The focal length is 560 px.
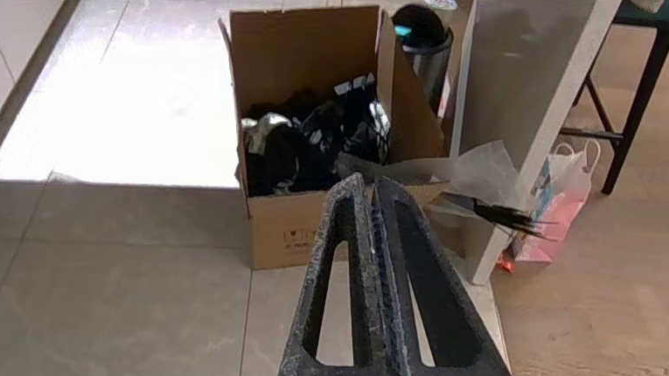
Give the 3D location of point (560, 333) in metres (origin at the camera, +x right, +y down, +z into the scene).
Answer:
(0.526, 0.341, 1.321)

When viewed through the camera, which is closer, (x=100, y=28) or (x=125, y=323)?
(x=125, y=323)

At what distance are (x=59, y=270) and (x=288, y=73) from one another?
2.538ft

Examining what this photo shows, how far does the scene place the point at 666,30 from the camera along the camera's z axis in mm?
1259

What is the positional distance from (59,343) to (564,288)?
3.932 feet

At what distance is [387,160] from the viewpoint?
1546 mm

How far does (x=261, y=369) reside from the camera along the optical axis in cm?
121.6

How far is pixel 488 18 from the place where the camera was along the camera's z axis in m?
1.32

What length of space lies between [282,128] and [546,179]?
2.140ft

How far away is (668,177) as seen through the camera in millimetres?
1673

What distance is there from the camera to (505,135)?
3.917ft

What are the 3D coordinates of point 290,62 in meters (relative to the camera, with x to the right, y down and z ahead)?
(-0.121, -0.337, 1.530)

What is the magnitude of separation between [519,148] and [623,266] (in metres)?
0.59

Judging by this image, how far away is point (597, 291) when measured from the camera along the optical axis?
4.598 ft

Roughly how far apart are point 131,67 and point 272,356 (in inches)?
44.46

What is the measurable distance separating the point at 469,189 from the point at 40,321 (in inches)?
39.01

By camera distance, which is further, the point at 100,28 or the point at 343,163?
the point at 100,28

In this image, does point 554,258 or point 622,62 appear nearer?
point 554,258

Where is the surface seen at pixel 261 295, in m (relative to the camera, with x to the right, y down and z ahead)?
(-0.176, 0.254, 1.338)

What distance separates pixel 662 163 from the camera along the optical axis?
171.5 centimetres

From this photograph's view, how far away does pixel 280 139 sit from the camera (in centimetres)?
147.9
